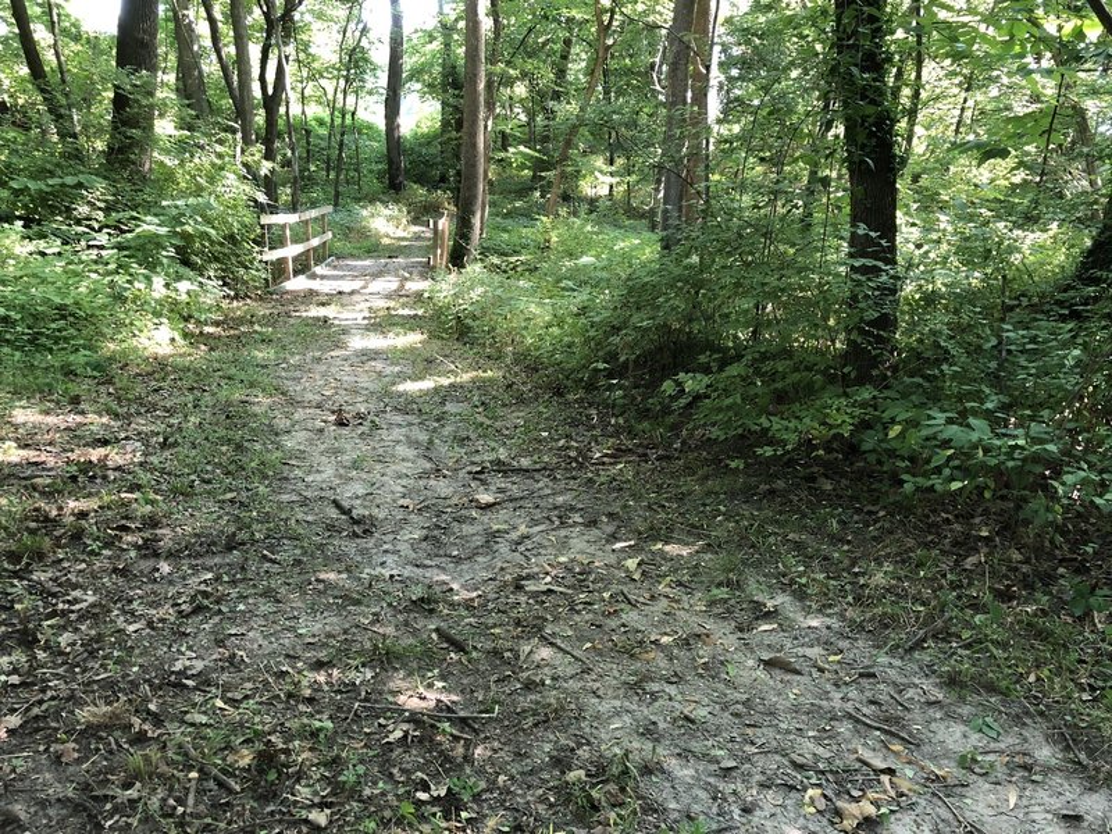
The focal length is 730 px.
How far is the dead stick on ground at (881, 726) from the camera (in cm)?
299.3
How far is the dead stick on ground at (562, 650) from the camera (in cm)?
347.1
